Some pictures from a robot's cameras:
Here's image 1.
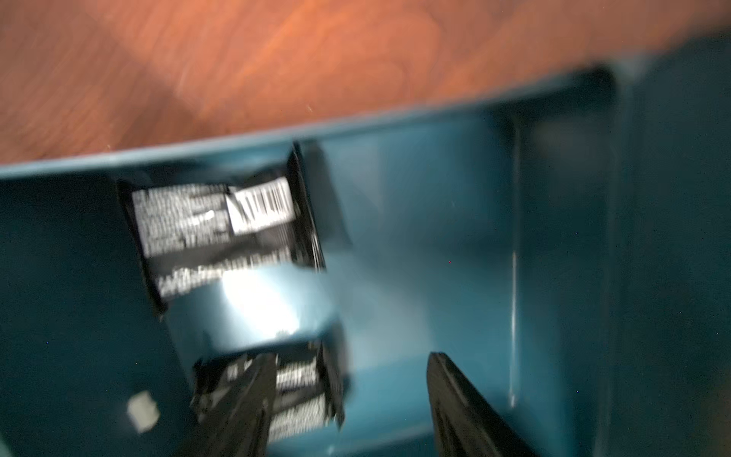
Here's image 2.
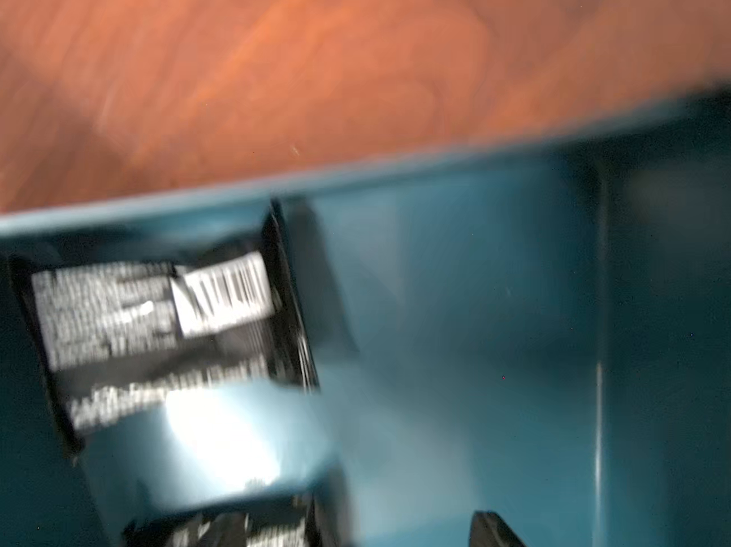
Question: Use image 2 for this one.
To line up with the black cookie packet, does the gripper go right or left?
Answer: left

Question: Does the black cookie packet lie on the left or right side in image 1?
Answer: left

